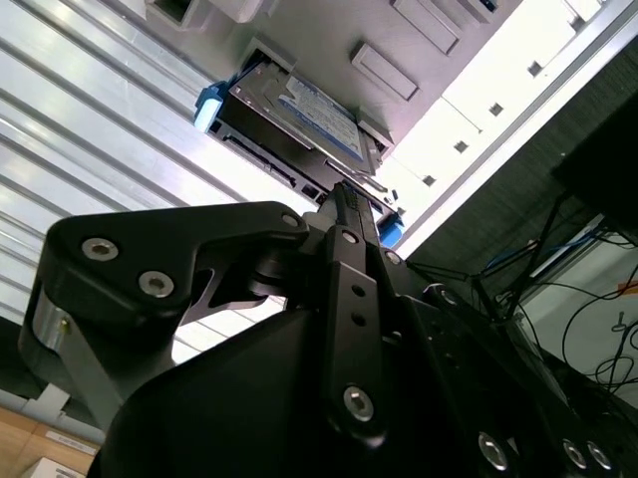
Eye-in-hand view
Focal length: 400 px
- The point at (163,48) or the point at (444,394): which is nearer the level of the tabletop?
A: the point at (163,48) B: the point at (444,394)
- A: the point at (163,48)
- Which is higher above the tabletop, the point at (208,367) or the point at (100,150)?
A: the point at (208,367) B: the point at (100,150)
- A: the point at (208,367)
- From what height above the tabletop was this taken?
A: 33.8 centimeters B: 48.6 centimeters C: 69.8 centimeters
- A: 33.8 centimeters
